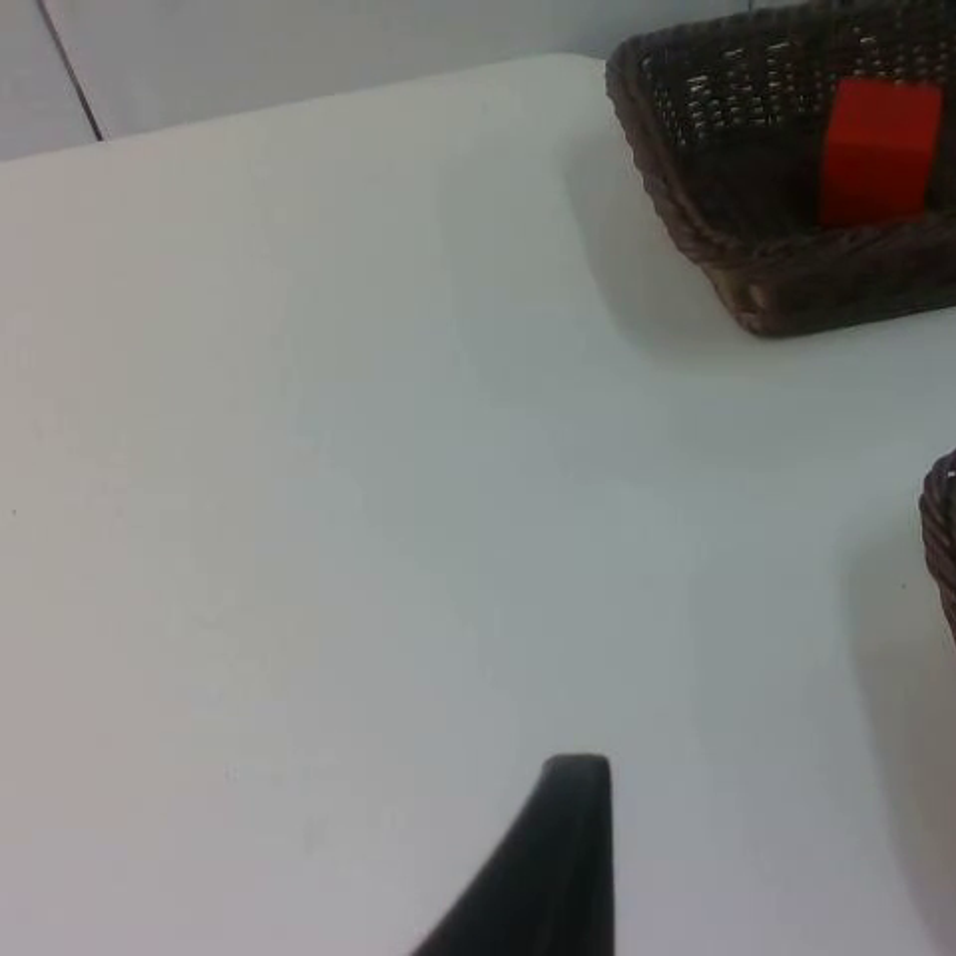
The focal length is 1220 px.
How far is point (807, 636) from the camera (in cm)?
47.1
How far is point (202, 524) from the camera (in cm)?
51.8
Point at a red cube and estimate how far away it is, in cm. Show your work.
Position in the image: (877, 150)
Endpoints: (822, 150), (931, 159)
Size in pixels = sqrt((931 - 822)^2 + (159 - 150)^2) = 109 px
Real size: about 5.0 cm
Distance from the camera = focal length * real size / size in pixels = 1220 * 5.0 / 109 = 56.0 cm
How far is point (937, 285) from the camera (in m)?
0.57
